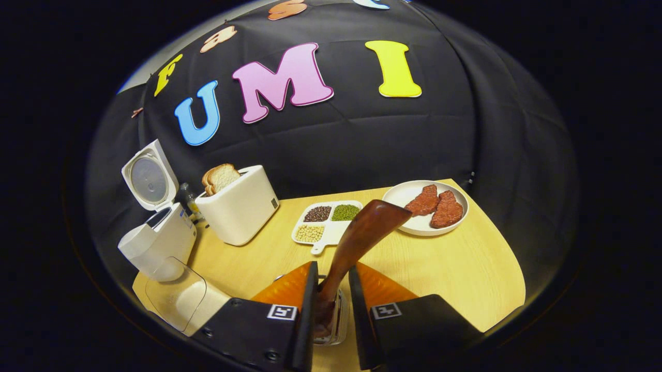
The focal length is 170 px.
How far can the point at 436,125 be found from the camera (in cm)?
45.3

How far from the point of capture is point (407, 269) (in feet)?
0.693

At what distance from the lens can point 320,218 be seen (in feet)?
1.241

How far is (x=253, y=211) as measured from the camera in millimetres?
396

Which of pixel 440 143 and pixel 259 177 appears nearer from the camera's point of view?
pixel 259 177

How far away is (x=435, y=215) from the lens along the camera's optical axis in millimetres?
277

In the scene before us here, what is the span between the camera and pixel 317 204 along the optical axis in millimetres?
436

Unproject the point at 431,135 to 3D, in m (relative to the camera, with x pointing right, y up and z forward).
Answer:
(0.348, 0.216, 0.475)

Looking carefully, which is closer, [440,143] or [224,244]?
[224,244]

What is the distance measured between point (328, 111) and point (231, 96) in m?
0.402

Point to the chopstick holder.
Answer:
[335, 321]

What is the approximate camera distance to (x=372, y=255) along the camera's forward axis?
0.852ft

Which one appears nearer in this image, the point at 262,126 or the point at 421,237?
the point at 421,237

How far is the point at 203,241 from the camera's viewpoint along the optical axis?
40.2 centimetres

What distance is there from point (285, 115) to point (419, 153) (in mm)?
488

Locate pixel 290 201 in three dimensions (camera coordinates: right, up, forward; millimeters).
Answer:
(-132, -41, 518)

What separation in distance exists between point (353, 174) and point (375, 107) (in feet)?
0.899

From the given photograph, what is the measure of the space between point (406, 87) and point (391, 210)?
0.544 metres
